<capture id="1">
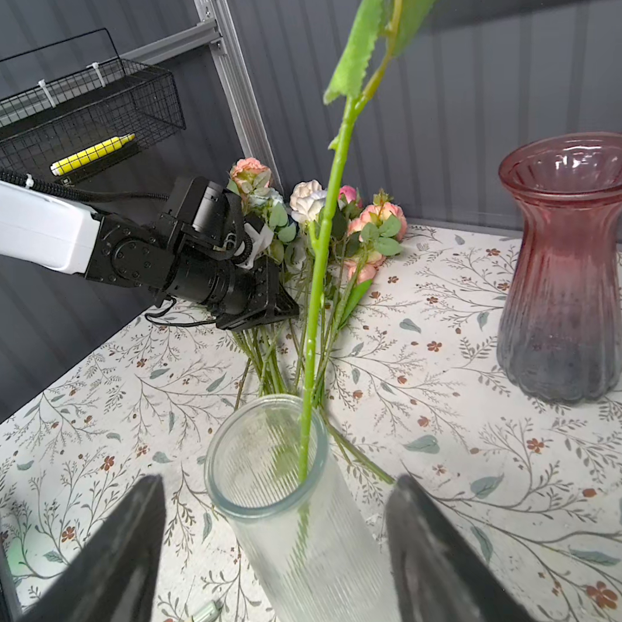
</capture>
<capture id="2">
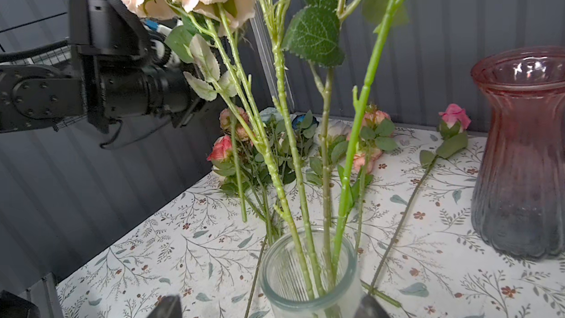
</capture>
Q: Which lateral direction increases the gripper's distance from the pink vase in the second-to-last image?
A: left
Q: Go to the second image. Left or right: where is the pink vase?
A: right
